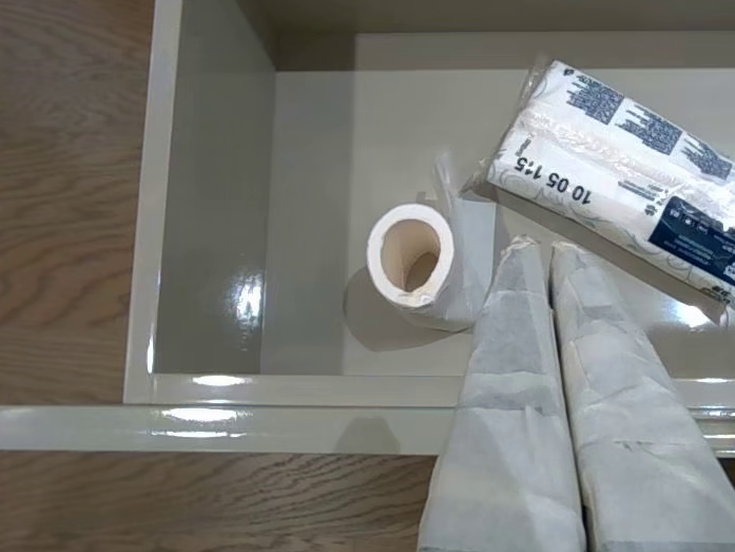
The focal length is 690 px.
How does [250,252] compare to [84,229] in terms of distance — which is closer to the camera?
[250,252]

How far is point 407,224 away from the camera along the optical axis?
41.0 cm

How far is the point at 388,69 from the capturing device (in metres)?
0.537

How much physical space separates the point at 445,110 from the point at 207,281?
22.1 cm

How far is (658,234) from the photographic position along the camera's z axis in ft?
1.408

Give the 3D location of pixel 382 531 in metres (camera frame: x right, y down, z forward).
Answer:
(0.020, 0.319, 0.855)

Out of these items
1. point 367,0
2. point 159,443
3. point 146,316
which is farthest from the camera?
point 367,0

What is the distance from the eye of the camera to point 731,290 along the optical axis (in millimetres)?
420

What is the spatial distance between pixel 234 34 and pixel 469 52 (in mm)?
173

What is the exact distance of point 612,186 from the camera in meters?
0.439

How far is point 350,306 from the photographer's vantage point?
506 millimetres

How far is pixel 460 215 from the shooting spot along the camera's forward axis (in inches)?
19.59

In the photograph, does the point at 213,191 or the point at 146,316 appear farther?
the point at 213,191

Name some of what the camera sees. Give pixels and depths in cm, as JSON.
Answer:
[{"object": "open cabinet drawer", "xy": [210, 175], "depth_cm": 43.1}]

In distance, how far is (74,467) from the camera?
0.944m

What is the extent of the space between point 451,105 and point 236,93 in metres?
0.156

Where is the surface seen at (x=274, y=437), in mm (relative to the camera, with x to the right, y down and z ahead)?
(-38, 68, 297)

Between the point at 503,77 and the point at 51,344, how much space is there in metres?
0.737
